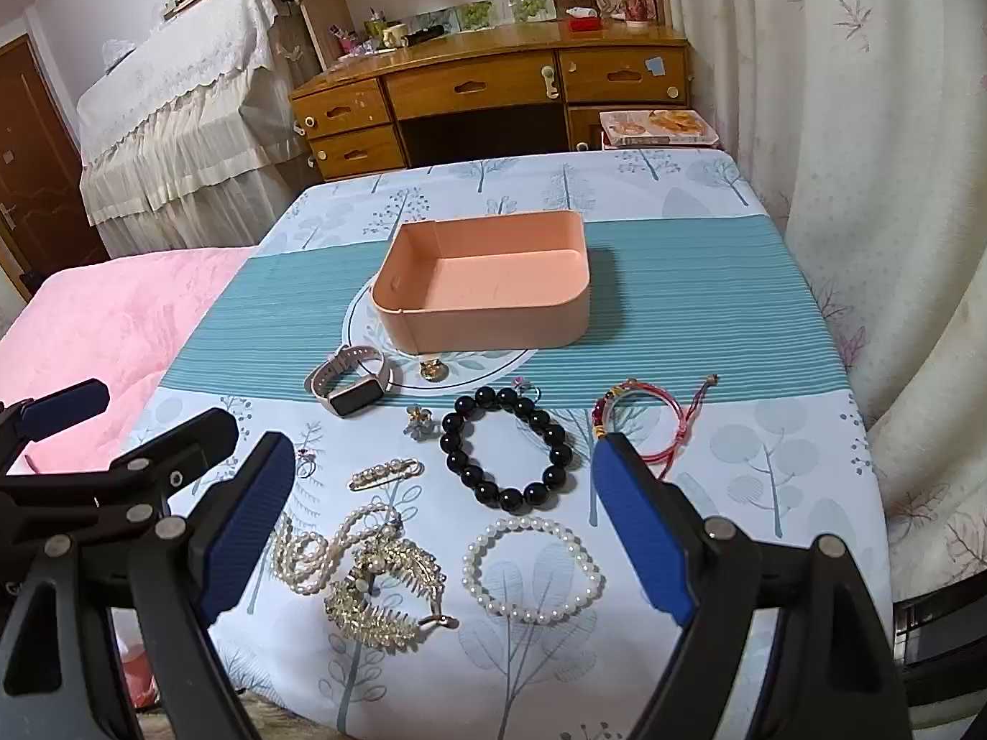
**Question:** How far is it from the pink-strapped watch at (343, 401) over to the pink quilt at (116, 323)? Report lengths in centimeters. Round it.
**Answer:** I'd say 87 centimeters.

**Question:** Before the grasp: does the peach box at (496, 281) fit within a 32 centimeters grip aperture? Answer yes or no.
**Answer:** yes

